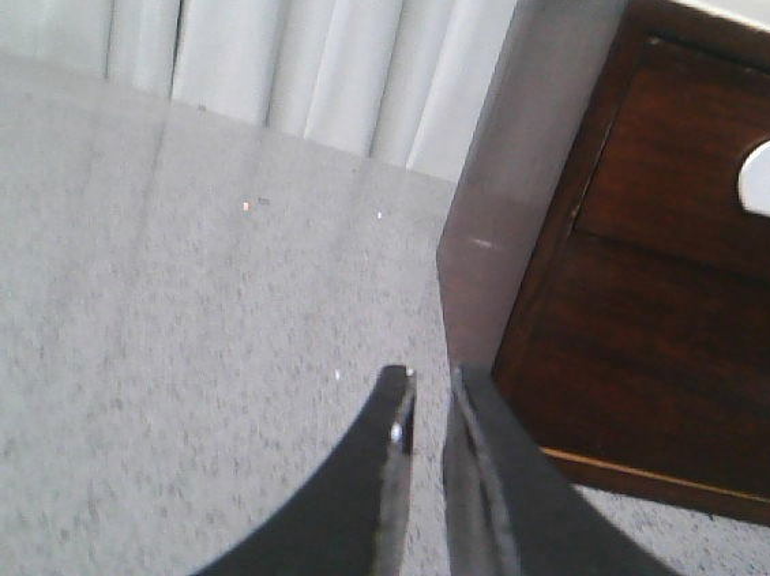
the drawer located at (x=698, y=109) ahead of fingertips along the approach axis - 16.4 cm
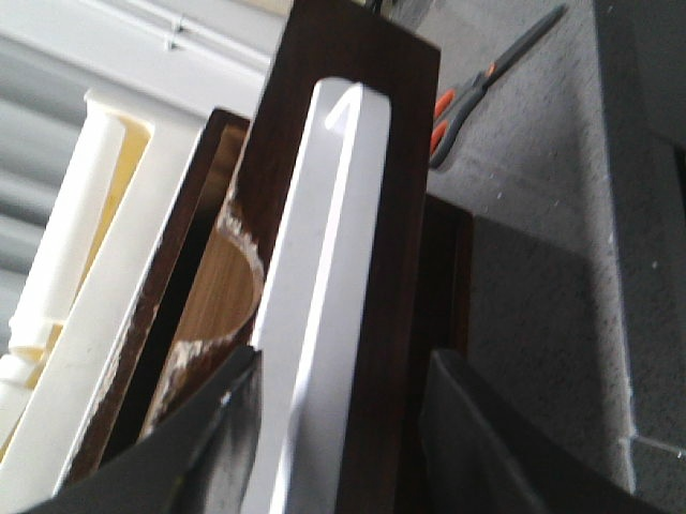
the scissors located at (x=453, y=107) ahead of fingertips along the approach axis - 40.8 cm
